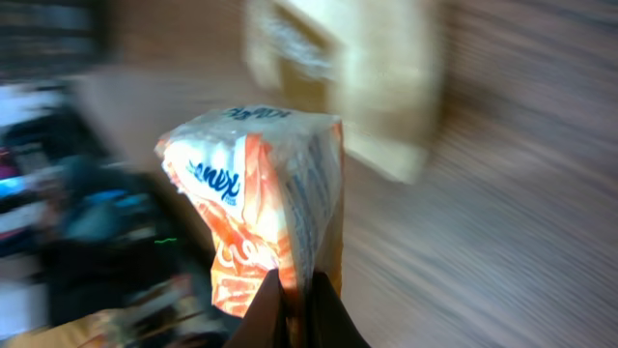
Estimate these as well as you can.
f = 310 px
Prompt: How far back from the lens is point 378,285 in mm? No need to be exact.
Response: It's roughly 200mm from the lens.

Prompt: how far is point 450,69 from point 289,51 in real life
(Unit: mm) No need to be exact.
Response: The distance is about 104mm.

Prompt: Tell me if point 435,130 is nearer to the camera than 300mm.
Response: Yes

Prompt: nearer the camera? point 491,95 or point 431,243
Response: Point 491,95.

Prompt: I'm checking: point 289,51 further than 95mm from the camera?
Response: Yes

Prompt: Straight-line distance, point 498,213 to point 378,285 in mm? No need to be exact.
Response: About 90mm, straight-line.

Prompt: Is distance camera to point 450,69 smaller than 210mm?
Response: Yes

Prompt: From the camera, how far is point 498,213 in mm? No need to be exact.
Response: Its depth is about 141mm.

